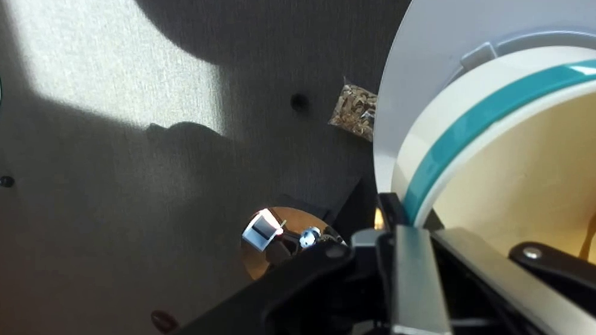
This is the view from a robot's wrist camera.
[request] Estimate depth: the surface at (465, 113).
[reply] The camera is 13.7 cm from the surface at (465, 113).
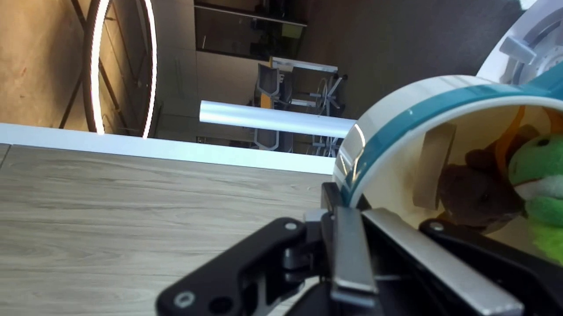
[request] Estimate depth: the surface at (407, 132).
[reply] The camera is 12.5 cm from the surface at (407, 132).
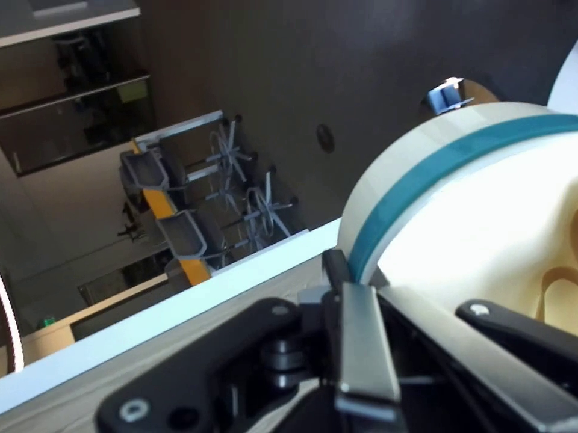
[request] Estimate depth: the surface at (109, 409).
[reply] The camera is 7.4 cm from the surface at (109, 409).
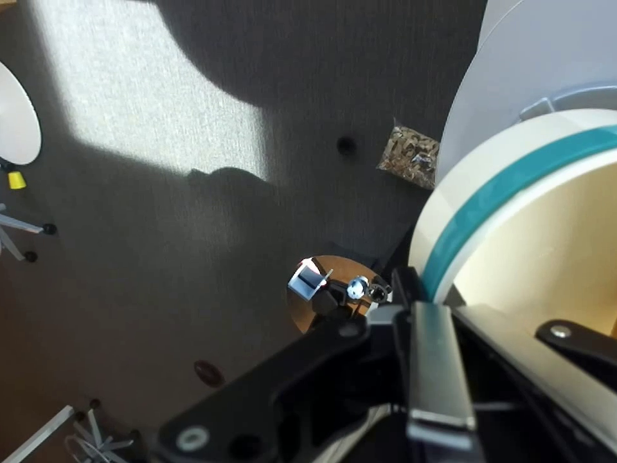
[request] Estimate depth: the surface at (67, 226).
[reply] The camera is 294.8 cm from the surface at (67, 226).
